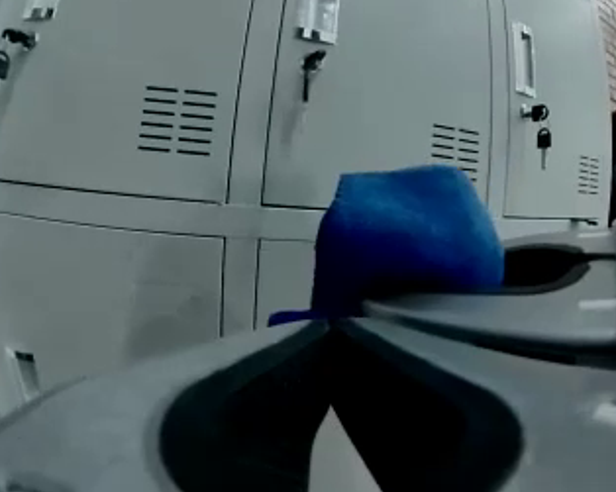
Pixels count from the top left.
far object point (544,95) vs the cloth at (407,238): point (544,95)
sensor-to-point (305,85) distance: 9.7 inches
viewer distance to point (511,18): 10.7 inches
point (391,59) distance to camera: 10.3 inches
